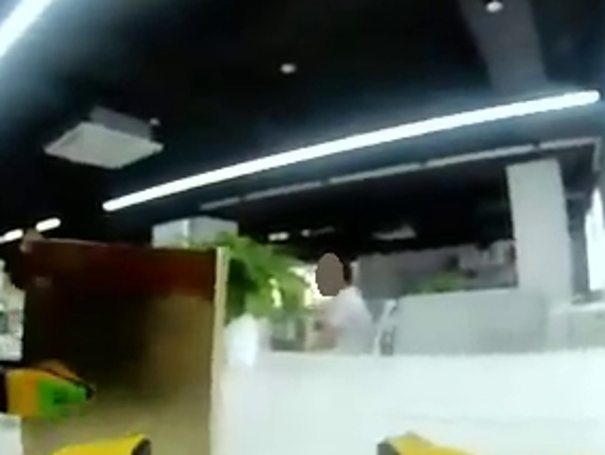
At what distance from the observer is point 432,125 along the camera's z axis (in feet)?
13.94

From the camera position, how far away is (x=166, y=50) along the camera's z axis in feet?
10.31

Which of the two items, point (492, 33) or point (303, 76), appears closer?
point (492, 33)

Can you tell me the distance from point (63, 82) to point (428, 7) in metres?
2.91

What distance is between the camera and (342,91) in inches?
151.78

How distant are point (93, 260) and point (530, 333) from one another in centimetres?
119.9

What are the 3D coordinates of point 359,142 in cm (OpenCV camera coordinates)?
(58.1, -85.2, 453.5)

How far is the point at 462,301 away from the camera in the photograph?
1.26m

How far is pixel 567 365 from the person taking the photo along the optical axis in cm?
73.6

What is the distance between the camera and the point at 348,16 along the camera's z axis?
294.9 centimetres

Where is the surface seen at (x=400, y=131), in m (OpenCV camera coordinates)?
(0.971, -0.937, 4.374)

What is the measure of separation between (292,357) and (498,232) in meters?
4.64

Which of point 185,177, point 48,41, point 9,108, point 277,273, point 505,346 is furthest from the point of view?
point 185,177

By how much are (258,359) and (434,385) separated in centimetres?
53.7

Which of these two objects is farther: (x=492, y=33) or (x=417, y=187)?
(x=417, y=187)

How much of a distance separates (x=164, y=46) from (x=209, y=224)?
9.400 feet

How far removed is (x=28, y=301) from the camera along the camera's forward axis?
0.807ft

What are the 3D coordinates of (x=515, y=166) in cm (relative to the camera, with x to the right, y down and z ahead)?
(258.6, -73.9, 505.9)

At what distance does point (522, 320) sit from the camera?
115.7 centimetres

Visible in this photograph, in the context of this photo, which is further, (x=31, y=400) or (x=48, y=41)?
(x=48, y=41)

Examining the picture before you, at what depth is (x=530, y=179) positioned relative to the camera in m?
4.97

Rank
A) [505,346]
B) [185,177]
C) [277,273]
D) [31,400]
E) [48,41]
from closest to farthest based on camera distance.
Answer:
[31,400] < [277,273] < [505,346] < [48,41] < [185,177]

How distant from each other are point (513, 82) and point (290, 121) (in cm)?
212.8
